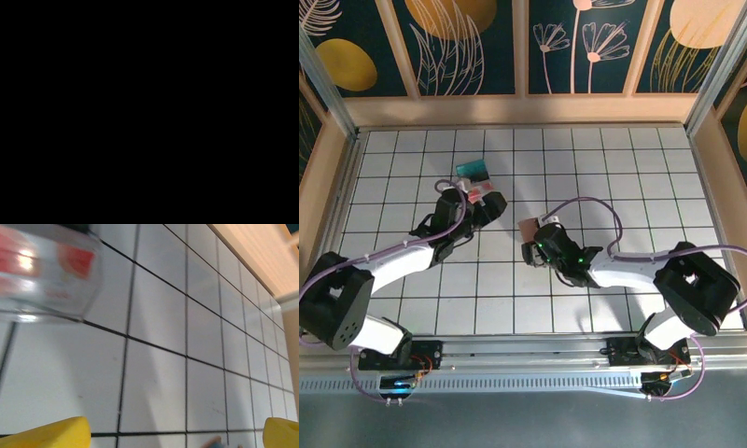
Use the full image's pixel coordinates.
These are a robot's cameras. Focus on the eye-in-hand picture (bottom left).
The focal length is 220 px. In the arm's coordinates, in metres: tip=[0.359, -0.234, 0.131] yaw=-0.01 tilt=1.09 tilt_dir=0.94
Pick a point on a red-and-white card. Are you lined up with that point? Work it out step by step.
Red-and-white card: pixel (44, 267)
Going straight down, the gripper lands at: (62, 426)
Gap right in the image ≈ -0.047 m
Gap up in the image ≈ 0.102 m
Image right, in the arm's axes = (cos(yaw), sin(yaw)) = (cos(-0.01), sin(-0.01)) = (1.000, -0.010)
Image up, in the arm's axes = (-sin(yaw), cos(yaw)) = (0.010, 1.000)
Move = gap right × image right + gap up × image up = -0.047 × (1.000, -0.010) + 0.102 × (0.010, 1.000) = (-0.046, 0.102) m
Target = tip + move = (0.359, -0.234) + (-0.046, 0.102) = (0.313, -0.132) m
Length of the move = √((-0.046)² + 0.102²) = 0.112 m
Lined up (within 0.02 m)? 0.112 ≥ 0.02, so no
